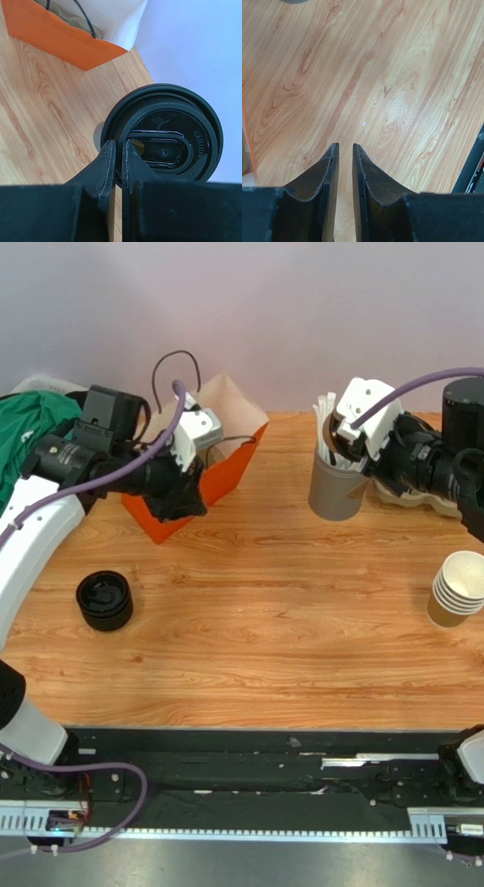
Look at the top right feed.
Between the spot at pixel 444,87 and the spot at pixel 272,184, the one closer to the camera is the spot at pixel 272,184.
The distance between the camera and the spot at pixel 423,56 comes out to four hundred thirty-seven millimetres.
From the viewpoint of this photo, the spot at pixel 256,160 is three hundred seventy-eight millimetres away.
